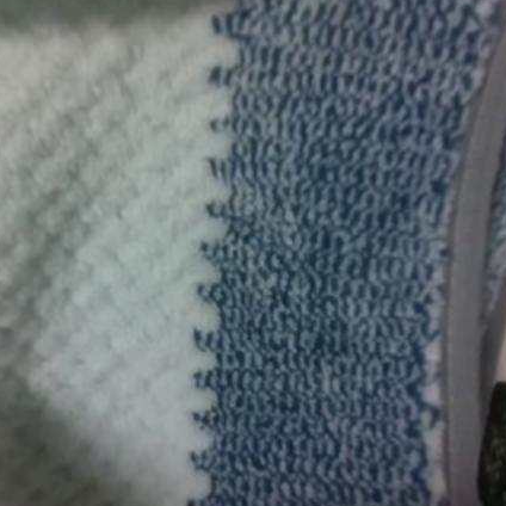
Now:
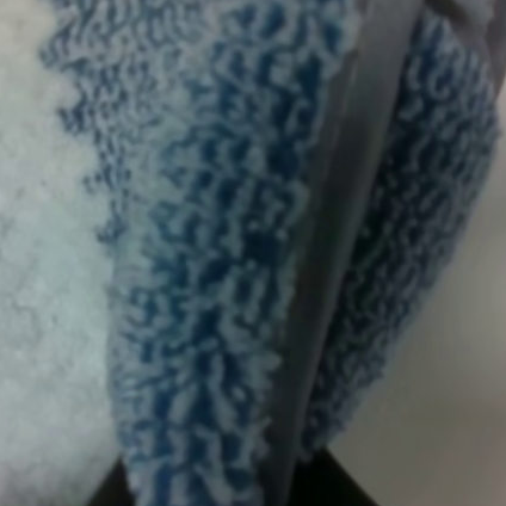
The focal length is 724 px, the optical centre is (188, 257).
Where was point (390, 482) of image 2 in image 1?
out of view
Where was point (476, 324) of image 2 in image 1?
out of view
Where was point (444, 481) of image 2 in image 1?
out of view
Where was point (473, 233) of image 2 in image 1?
out of view
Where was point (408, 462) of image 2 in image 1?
out of view
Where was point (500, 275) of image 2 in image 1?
out of view
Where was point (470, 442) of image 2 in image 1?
out of view
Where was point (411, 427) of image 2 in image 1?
out of view
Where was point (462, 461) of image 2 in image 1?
out of view
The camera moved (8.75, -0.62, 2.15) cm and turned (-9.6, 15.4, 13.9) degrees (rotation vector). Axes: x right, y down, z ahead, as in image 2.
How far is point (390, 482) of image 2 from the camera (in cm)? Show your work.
In image 1: out of view, so can't triangulate
Estimated depth ≈ 22.5 cm
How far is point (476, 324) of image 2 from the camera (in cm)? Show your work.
In image 1: out of view, so can't triangulate
Estimated depth ≈ 21.9 cm
